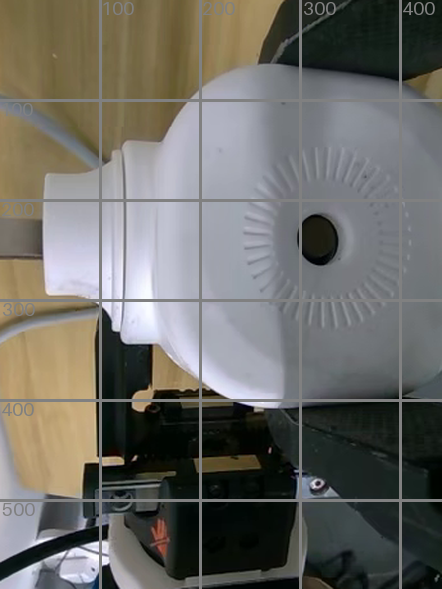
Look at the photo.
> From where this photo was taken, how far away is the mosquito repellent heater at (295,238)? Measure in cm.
approx. 8.0 cm
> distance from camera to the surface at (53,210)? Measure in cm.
approx. 7.9 cm
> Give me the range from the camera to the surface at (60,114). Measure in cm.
approx. 23.0 cm
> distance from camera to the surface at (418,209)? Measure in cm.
approx. 8.4 cm
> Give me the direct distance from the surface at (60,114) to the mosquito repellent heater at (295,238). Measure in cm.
approx. 18.9 cm
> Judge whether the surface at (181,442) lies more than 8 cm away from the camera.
yes
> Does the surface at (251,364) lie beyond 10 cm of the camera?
no
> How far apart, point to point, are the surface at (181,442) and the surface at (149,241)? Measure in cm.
approx. 9.4 cm
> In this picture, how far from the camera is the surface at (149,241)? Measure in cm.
approx. 8.0 cm
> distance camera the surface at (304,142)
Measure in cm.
approx. 7.9 cm
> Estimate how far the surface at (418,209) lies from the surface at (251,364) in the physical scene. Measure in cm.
approx. 3.9 cm
